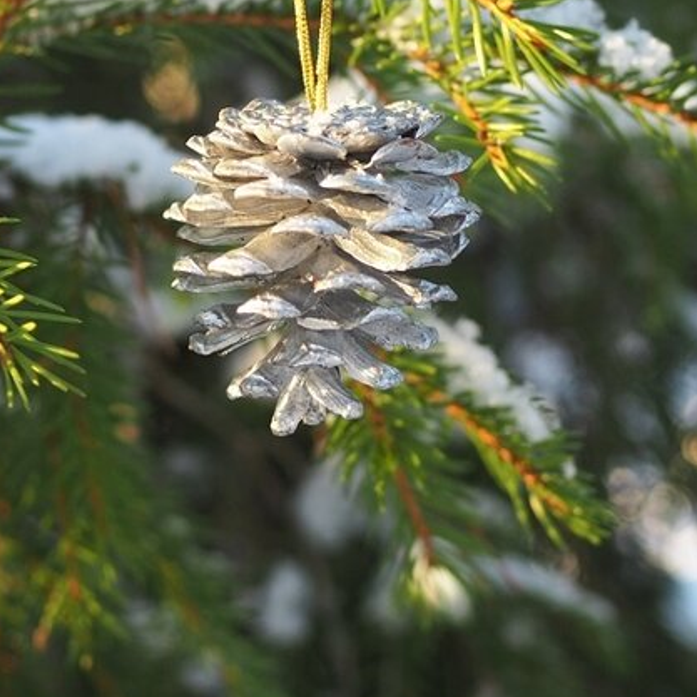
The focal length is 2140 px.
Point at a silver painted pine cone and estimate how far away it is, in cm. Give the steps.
Position in the image: (318, 244)
Edges: (274, 430), (350, 109)
Size in the image = sqrt((350 - 274)**2 + (430 - 109)**2) = 330 px
Actual size ~ 5.8 cm
Depth = focal length * actual size / size in the image = 2140 * 5.8 / 330 = 37.6 cm
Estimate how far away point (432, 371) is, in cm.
43.5
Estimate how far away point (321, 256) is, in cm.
37.9
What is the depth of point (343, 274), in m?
0.375
